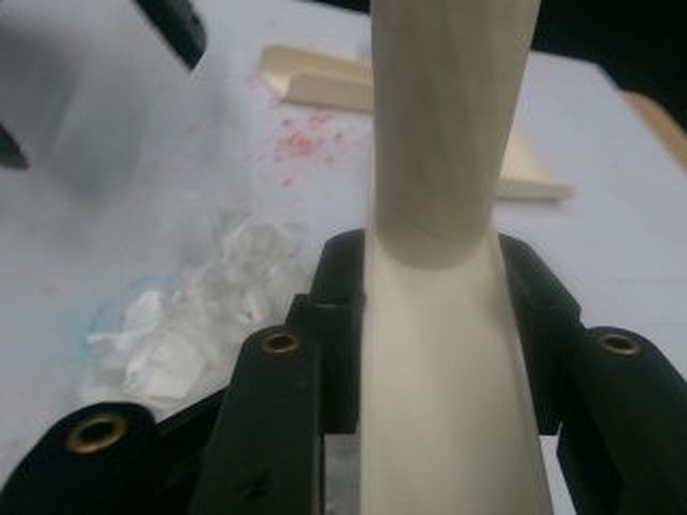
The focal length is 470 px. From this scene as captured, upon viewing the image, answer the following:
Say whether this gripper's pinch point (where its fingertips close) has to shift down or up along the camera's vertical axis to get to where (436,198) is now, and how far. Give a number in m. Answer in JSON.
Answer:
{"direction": "up", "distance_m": 0.018}

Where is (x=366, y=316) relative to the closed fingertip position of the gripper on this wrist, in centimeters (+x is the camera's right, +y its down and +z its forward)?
(-1.5, 0.4, -2.6)

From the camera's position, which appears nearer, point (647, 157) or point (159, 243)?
point (159, 243)

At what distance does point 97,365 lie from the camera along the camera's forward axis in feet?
0.54

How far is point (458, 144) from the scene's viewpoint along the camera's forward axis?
0.08m

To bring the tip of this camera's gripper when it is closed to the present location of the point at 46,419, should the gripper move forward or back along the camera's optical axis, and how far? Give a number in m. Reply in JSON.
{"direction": "forward", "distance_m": 0.039}

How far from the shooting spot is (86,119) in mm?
236

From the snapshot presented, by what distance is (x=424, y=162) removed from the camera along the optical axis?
0.08m

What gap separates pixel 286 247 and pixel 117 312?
7.1cm

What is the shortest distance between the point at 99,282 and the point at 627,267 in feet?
0.91

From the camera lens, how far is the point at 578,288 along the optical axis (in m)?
0.24

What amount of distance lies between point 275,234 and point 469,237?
0.442ft

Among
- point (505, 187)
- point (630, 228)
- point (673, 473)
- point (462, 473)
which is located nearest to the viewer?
point (673, 473)

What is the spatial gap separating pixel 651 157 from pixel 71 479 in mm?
440

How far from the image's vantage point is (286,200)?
23.3 cm

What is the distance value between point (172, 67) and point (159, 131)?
59mm

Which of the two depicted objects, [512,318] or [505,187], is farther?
[505,187]

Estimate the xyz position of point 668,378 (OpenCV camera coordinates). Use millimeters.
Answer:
(45, 17, 60)

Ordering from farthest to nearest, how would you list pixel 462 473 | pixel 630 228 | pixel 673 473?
pixel 630 228
pixel 462 473
pixel 673 473

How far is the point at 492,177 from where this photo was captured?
8.8cm

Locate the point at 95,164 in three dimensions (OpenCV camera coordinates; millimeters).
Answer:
(-111, -42, 220)

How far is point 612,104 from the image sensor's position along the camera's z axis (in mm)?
415

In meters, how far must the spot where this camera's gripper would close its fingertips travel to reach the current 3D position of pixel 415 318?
0.03

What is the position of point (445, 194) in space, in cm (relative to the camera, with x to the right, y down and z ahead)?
(1.9, -1.2, 8.7)

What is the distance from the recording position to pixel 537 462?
0.07 meters

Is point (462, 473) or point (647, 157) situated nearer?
point (462, 473)
